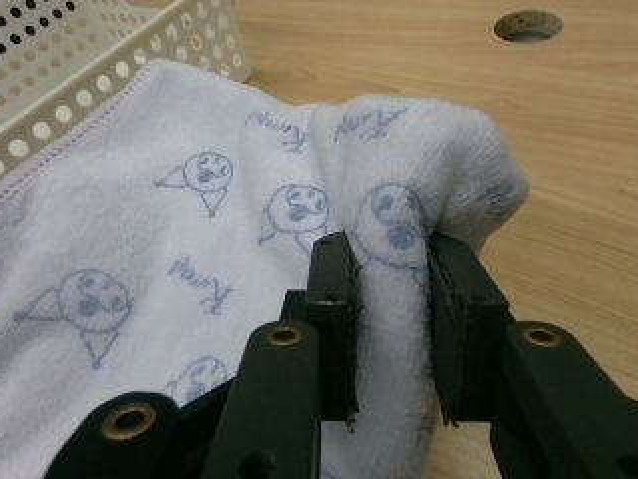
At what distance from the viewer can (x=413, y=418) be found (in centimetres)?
8.2

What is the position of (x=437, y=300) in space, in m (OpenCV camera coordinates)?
(0.023, 0.012, 0.082)

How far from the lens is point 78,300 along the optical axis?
0.12 metres

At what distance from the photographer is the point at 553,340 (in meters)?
0.07

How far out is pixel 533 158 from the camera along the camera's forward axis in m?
0.24

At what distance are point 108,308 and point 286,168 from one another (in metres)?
0.07

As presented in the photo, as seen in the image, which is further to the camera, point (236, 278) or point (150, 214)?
point (150, 214)

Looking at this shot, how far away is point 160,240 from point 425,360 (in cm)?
9.4

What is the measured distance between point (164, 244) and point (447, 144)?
0.09m

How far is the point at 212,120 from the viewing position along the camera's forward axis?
17.1cm

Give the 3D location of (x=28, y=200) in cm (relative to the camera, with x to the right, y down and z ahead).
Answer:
(-9.4, -1.3, 14.6)

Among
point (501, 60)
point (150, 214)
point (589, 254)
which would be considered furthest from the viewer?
point (501, 60)

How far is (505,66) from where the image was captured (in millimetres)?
295

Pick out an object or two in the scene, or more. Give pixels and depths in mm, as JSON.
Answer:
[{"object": "towel", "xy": [226, 230], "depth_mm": 138}]

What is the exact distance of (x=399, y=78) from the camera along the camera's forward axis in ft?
1.03

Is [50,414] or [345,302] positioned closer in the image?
[345,302]

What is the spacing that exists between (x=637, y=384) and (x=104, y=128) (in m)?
0.23

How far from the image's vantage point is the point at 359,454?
0.274 ft
